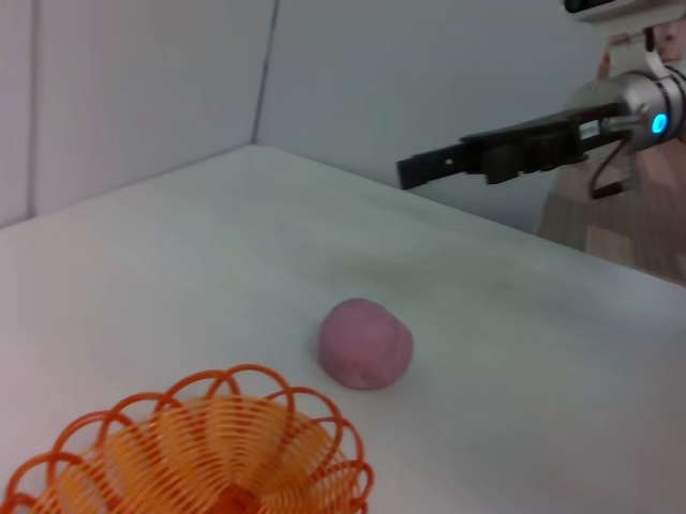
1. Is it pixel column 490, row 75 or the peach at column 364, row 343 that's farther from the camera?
Pixel column 490, row 75
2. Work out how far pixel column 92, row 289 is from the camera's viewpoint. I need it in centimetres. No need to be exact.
46 cm
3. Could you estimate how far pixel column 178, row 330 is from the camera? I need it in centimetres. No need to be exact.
43 cm
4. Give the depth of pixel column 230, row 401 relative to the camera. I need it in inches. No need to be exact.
14 in
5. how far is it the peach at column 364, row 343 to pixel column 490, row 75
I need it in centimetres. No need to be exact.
46 cm
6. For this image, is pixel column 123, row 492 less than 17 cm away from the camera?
Nope
